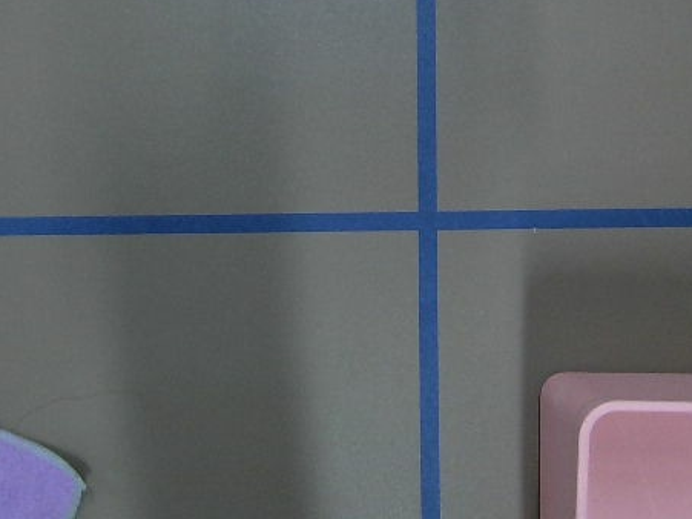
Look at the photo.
The spot at (79, 33) — depth (centimeters)? Answer in JSON.
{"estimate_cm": 38.0}

Depth of the spot at (172, 502) from the viewer (centimeters)? Answer in JSON.
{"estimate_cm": 38.9}

camera to the spot at (144, 289) distance pls
Give it in centimeters. Answer in JSON.
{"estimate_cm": 38.5}

Tell me the distance between the camera and the spot at (652, 333). Give it in centimeters. Answer in JSON.
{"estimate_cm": 37.7}

I need the actual distance from the spot at (652, 333) to the spot at (491, 234), not the on-screen one. Give it in centimeters. Answer in JSON.
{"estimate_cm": 9.9}

how far is the spot at (306, 487) from the spot at (144, 289) in real life
Give it in centimeters. Answer in JSON.
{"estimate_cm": 13.7}

